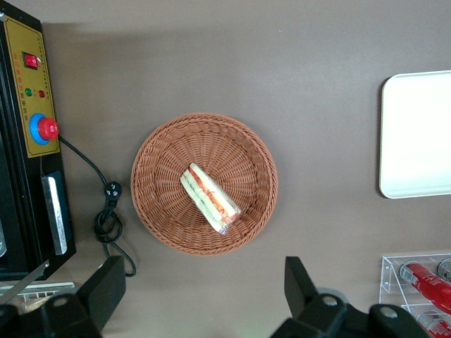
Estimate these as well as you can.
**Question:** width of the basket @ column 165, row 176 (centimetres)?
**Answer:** Around 29.0 cm

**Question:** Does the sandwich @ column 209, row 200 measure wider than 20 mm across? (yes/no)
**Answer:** Yes

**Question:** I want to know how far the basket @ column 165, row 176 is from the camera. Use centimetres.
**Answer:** Around 57.9 cm

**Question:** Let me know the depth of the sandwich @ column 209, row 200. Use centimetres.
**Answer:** Around 50.7 cm

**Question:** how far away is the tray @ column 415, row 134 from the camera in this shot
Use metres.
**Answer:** Around 0.585 m

